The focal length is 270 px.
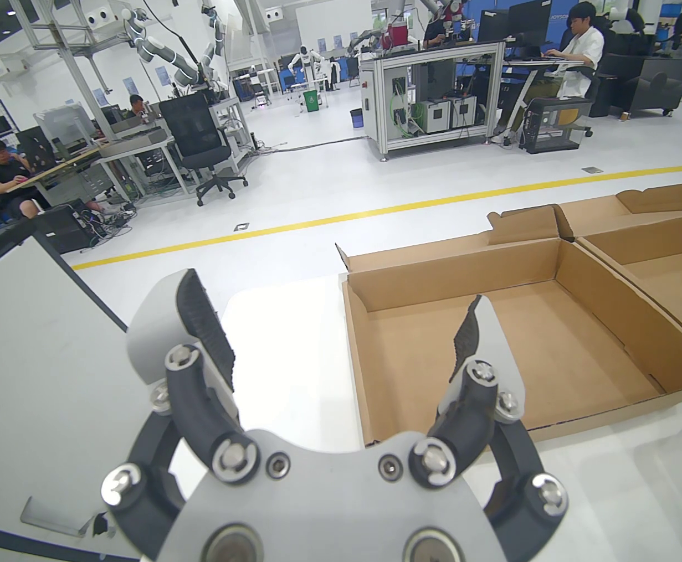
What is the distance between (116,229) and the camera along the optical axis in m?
2.785

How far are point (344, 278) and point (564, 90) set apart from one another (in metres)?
3.525

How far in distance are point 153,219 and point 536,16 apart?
4.195 metres

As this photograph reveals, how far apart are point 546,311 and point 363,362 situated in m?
0.271

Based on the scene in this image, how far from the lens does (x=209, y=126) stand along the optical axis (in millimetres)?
2737

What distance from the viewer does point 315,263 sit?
1754 millimetres

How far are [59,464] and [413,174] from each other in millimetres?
2781

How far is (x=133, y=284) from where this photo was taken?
75.35 inches

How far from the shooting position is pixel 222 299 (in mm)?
1628

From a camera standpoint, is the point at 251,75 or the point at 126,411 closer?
the point at 126,411

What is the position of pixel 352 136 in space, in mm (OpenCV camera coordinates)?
(168, -2081, 3784)

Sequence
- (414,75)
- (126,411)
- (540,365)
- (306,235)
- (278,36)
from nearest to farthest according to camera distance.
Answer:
(540,365)
(126,411)
(306,235)
(414,75)
(278,36)

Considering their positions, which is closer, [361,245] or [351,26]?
[361,245]

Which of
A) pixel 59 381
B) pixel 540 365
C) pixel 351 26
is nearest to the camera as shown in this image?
pixel 540 365

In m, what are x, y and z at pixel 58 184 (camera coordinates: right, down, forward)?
(-3.090, -1.057, 2.602)

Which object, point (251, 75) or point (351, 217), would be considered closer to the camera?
point (351, 217)

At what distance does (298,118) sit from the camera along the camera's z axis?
504.7 cm

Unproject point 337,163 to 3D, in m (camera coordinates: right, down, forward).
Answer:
(-0.038, -1.390, 3.107)

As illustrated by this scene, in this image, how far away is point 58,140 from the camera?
2.907 metres

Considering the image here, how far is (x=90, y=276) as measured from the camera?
211.1cm

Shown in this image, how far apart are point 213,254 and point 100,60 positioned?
437.4cm

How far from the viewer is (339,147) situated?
3564mm

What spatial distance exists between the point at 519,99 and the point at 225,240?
3.140m
